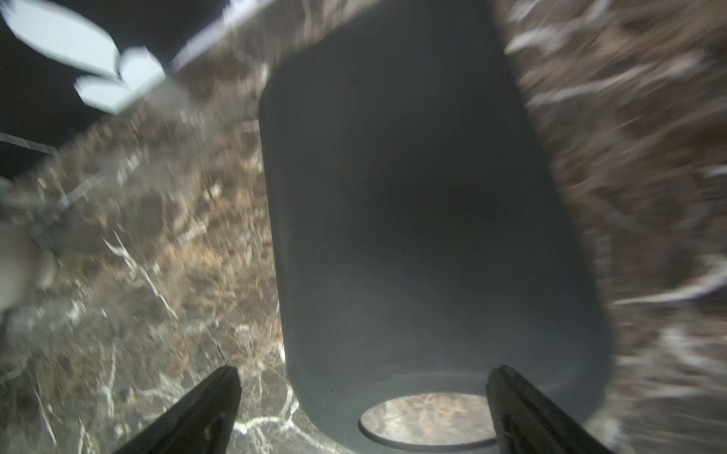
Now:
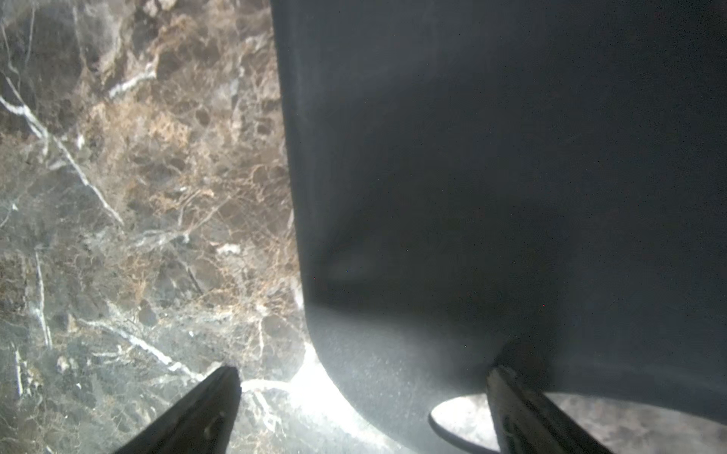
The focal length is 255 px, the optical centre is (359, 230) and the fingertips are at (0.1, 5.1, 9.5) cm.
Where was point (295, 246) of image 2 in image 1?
[280, 322]
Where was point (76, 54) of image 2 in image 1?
[161, 218]
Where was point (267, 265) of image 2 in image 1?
[265, 335]
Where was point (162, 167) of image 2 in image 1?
[205, 280]
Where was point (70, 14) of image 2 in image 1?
[160, 198]
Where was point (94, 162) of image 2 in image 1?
[163, 280]
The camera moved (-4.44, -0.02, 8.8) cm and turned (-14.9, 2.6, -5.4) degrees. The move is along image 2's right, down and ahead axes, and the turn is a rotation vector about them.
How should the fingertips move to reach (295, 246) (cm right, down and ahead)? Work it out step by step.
Match in image 1: (280, 322)
Lens distortion: small
Without the rotation = (280, 322) rotated by (14.9, -2.6, 5.4) degrees = (267, 245)
Shift in x = 267 − 295 = -28 px
Pixels from centre = 267 − 359 = -92 px
Depth = (focal length × move right − pixels from centre × move ahead) ÷ shift = (255 × (-4.44) − (-92) × 8.8) ÷ (-28) = (-1132.2 − (-809.6)) ÷ (-28) = -322.6 ÷ (-28) = 11.5 cm
Right of the camera = (x − centre x) × depth ÷ focal length = (295 − 359) × 11.5 ÷ 255 = -2.9 cm
Down from the camera = (y − centre y) × depth ÷ focal length = (246 − 230) × 11.5 ÷ 255 = 0.7 cm
From the fingertips = (right, down, depth) − fingertips = (-2.9, 0.7, 11.5) − (0.1, 5.1, 9.5) = (-3.0, -4.4, 2.0) cm
Between the fingers? no
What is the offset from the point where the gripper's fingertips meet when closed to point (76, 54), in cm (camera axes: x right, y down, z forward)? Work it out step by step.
Match in image 1: (161, 218)
Lens distortion: small, but non-square pixels can throw off triangulation
Depth by eye ≈ 14.0 cm
Right of the camera ≈ -15.5 cm
Down from the camera ≈ -9.1 cm
From the fingertips = (right, down, depth) − fingertips = (-15.5, -9.1, 14.0) − (0.1, 5.1, 9.5) = (-15.6, -14.2, 4.5) cm
Between the fingers? no
